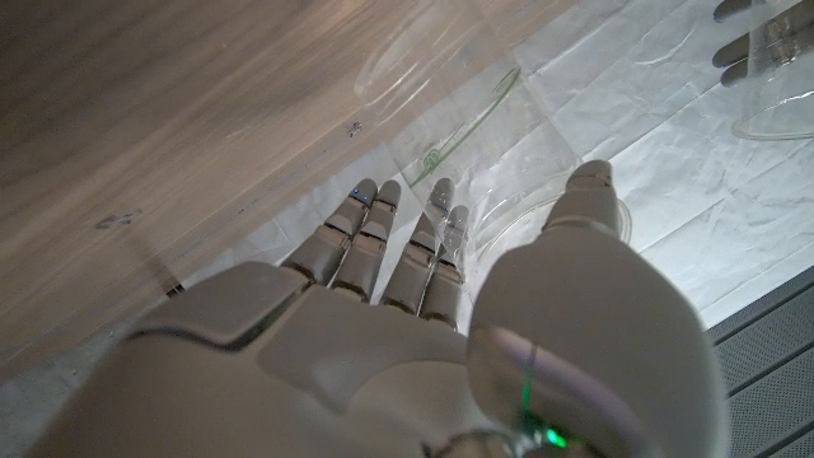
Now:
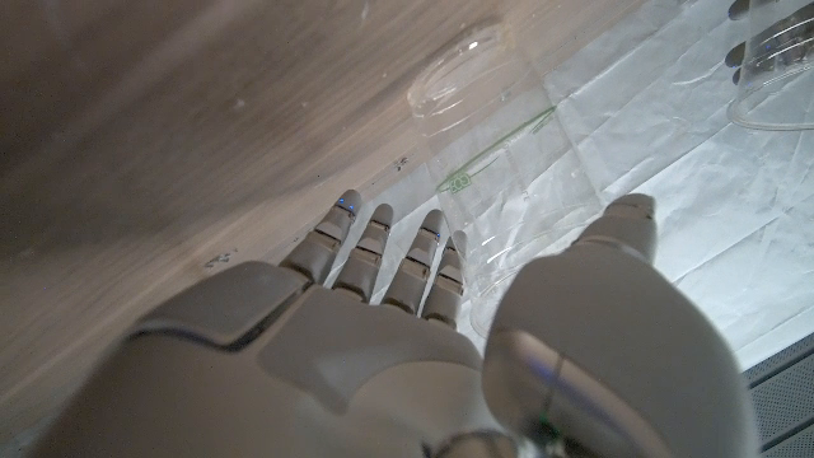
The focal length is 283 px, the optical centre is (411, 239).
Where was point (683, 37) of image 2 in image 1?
[647, 16]
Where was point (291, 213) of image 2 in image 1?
[208, 170]
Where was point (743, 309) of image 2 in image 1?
[689, 285]
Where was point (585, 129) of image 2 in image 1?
[552, 106]
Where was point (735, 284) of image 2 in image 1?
[684, 261]
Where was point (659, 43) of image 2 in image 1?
[624, 21]
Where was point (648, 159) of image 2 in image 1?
[609, 139]
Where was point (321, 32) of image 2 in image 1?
out of view
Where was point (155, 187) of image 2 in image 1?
out of view
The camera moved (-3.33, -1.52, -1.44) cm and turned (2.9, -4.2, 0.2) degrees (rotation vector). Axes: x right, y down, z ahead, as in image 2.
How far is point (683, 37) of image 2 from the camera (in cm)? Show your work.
In image 1: (647, 16)
Lens distortion: small, but non-square pixels can throw off triangulation
Depth ≈ 60.9 cm
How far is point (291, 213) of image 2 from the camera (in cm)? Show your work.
In image 1: (208, 170)
Lens distortion: small
Corrected for the turn = (208, 170) rotated by (-2.9, 4.2, -0.2) degrees = (240, 189)
Disparity in x = 240 - 291 = -51 px
Pixels from centre = 240 - 411 = -171 px
Depth = (focal length · move right - pixels from centre · move ahead) / disparity = (283 · (-3.33) - (-171) · (-1.44)) / (-51) = (-942.39 - 246.24) / (-51) = -1188.63 / (-51) = 23.3 cm
